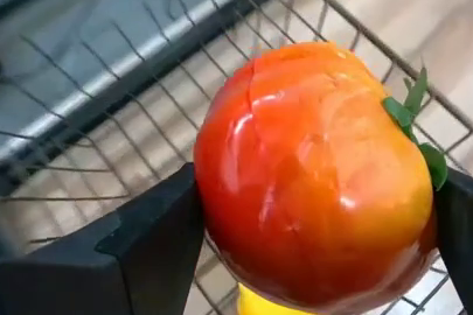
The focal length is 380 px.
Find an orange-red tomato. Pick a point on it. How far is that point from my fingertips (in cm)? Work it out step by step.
Where the fingertips would meet: at (318, 179), depth ≈ 11.0 cm
Orange-red tomato: at (314, 177), depth ≈ 7.9 cm
Ahead = object depth − fingertip depth = 7.9 − 11.0 = -3.1 cm
Right of the fingertips ≈ -0.4 cm
Down from the fingertips ≈ -0.5 cm
Total distance = √(ahead² + right² + down²) = √((-3.1)² + (-0.4)² + (-0.5)²) = 3.2 cm
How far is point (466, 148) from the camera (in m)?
0.324
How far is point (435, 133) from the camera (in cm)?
33.0
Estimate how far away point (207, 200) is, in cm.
9.0
